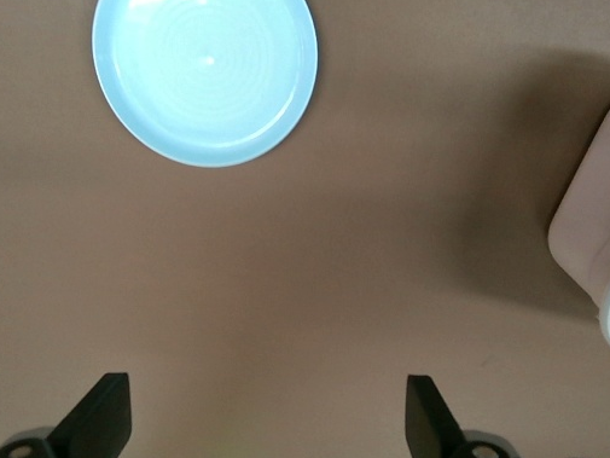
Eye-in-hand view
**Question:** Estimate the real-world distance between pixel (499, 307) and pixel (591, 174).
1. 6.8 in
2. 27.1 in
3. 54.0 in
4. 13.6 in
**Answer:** 1

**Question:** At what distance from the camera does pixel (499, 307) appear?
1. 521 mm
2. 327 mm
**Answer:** 1

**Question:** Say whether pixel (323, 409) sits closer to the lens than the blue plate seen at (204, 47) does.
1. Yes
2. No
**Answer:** 2

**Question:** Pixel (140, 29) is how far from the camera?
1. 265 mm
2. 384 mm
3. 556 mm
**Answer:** 2

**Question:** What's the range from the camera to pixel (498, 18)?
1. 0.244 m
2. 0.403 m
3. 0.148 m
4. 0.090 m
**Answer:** 2

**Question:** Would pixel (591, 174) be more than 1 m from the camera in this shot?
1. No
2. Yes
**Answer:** 1

